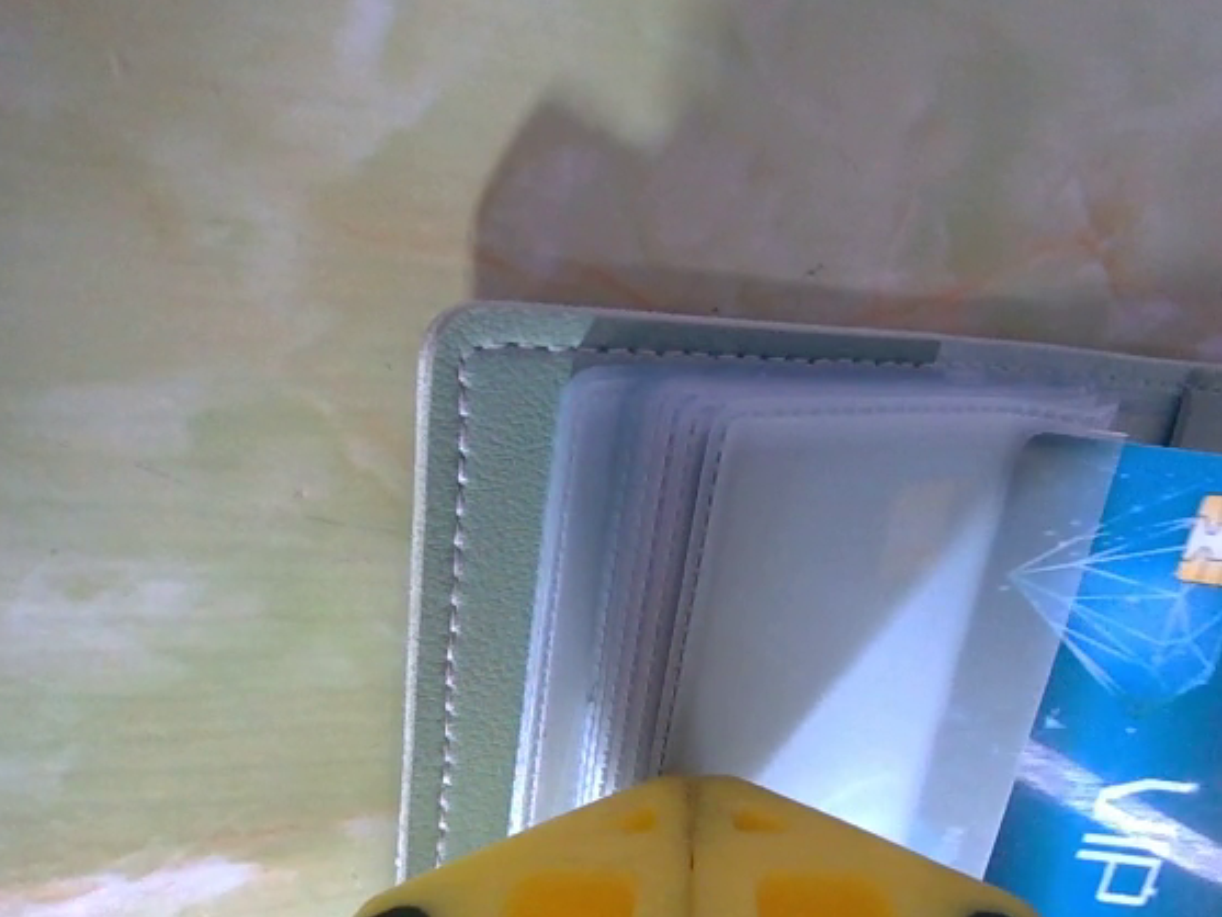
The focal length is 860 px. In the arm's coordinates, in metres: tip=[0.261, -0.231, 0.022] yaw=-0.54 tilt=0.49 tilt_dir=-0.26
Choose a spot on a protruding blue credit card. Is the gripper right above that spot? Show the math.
Protruding blue credit card: at (1177, 698)
Going straight down, the gripper lands at: (692, 769)
Error right in the picture ≈ 0.057 m
Error up in the picture ≈ 0.002 m
Picture right, in the arm's axes = (cos(yaw), sin(yaw)) = (cos(-0.54), sin(-0.54)) = (0.858, -0.514)
Picture up, in the arm's axes = (-sin(yaw), cos(yaw)) = (0.514, 0.858)
Move = error right × picture right + error up × picture up = 0.057 × (0.858, -0.514) + 0.002 × (0.514, 0.858) = (0.050, -0.028) m
New position = tip + move = (0.261, -0.231) + (0.050, -0.028) = (0.311, -0.259) m
Length of the move = √(0.050² + (-0.028)²) = 0.057 m
Lined up (within 0.02 m)? 0.057 ≥ 0.02, so no
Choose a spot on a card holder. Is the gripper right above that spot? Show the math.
Card holder: at (492, 567)
Going straight down, the gripper lands at: (692, 769)
Error right in the picture ≈ -0.018 m
Error up in the picture ≈ 0.026 m
Picture right, in the arm's axes = (cos(yaw), sin(yaw)) = (cos(-0.54), sin(-0.54)) = (0.858, -0.514)
Picture up, in the arm's axes = (-sin(yaw), cos(yaw)) = (0.514, 0.858)
Move = error right × picture right + error up × picture up = -0.018 × (0.858, -0.514) + 0.026 × (0.514, 0.858) = (-0.002, 0.032) m
New position = tip + move = (0.261, -0.231) + (-0.002, 0.032) = (0.259, -0.199) m
Length of the move = √((-0.002)² + 0.032²) = 0.032 m
Lined up (within 0.02 m)? 0.032 ≥ 0.02, so no
